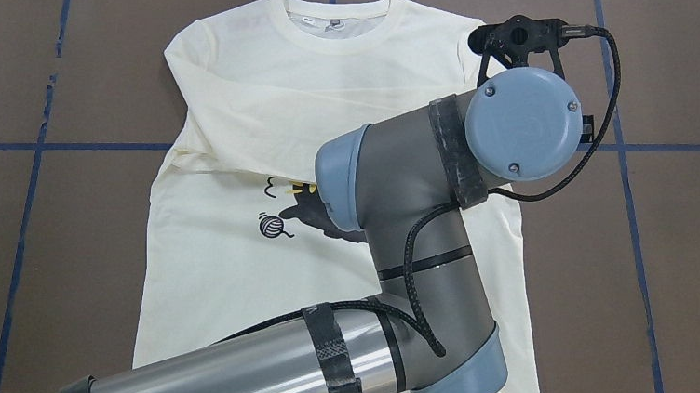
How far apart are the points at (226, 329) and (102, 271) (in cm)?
17.8
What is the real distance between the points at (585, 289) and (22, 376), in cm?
70.5
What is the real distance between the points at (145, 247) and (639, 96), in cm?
71.9
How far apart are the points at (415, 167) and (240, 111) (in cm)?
49.1
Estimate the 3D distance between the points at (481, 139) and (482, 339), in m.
0.145
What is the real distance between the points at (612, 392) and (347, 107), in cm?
50.4
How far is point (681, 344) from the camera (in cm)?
80.6
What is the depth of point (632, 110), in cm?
92.8
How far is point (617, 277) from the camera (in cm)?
83.7
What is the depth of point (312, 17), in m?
0.974
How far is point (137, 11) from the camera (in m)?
0.978
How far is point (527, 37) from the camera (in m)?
0.571
